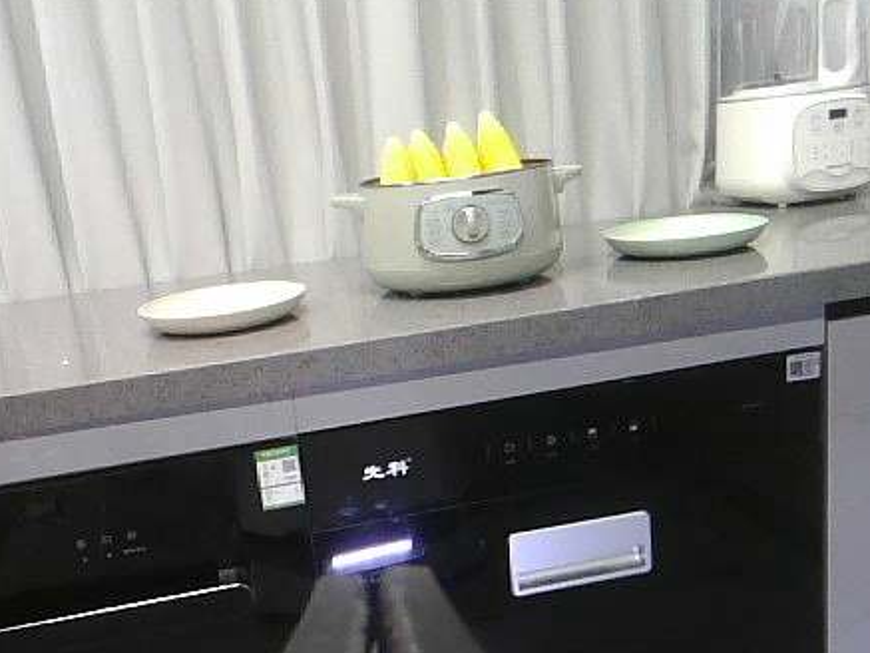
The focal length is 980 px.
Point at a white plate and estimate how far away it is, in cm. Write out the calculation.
Pixel: (174, 313)
Opposite edges: (147, 318), (300, 298)
Apparent span = √((300 - 147)² + (318 - 298)²) = 154 px
Actual span ≈ 17.4 cm
Depth = focal length × actual span / apparent span = 980 × 17.4 / 154 = 110.7 cm
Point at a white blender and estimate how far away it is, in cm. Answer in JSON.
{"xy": [797, 134], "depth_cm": 146.6}
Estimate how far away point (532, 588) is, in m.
1.110
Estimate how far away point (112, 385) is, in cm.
95.8
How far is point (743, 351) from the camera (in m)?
1.080
